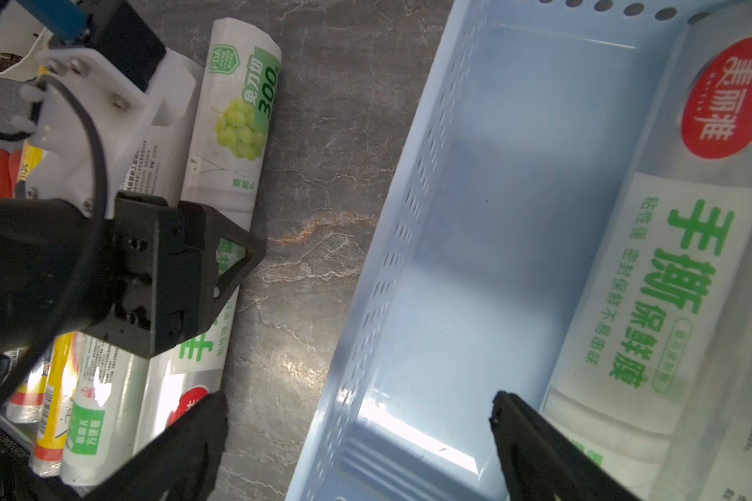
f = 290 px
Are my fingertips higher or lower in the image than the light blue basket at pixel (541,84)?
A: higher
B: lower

B

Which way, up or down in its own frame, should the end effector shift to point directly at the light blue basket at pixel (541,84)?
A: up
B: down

A

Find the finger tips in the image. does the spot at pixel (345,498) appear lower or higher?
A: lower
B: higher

A

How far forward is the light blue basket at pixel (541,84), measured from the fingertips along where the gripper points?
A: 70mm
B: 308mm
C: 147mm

C

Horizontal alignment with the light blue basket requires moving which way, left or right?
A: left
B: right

B

